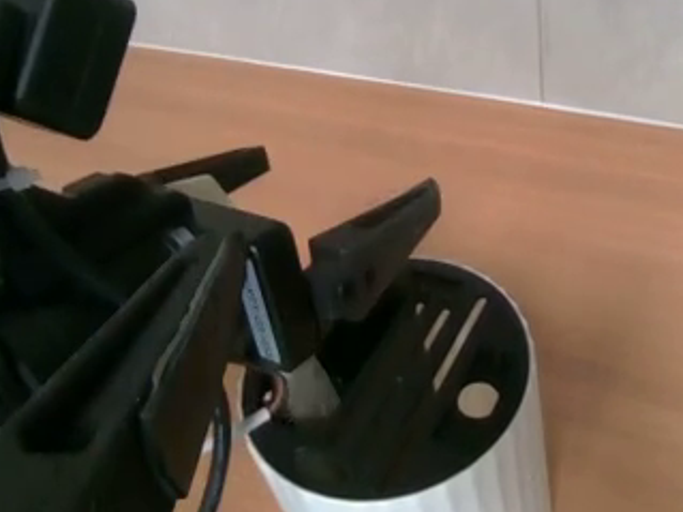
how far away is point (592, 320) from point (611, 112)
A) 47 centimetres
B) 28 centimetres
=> B) 28 centimetres
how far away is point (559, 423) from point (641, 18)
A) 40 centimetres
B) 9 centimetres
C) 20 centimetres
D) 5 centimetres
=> A) 40 centimetres
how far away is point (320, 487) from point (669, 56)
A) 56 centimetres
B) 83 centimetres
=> A) 56 centimetres
